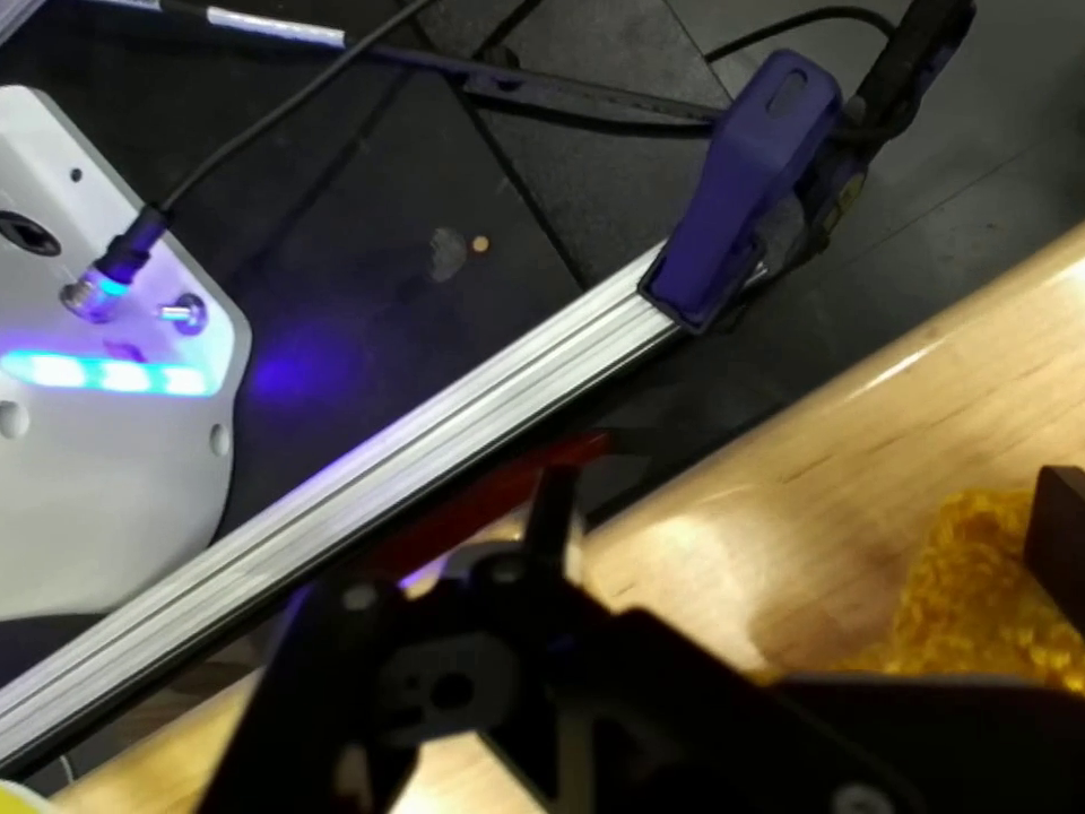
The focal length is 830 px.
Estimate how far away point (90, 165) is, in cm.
32.9
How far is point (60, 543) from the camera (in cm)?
28.0
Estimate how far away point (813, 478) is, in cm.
19.7
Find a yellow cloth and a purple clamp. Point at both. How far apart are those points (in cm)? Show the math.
Yellow cloth: pixel (979, 623), depth ≈ 16.1 cm
Purple clamp: pixel (773, 128), depth ≈ 21.2 cm
Difference across the image ≈ 11.8 cm
Depth difference = 21.2 − 16.1 = 5.1 cm
Distance = √(difference across the image² + depth difference²) = √(11.8² + 5.1²) = 12.9 cm
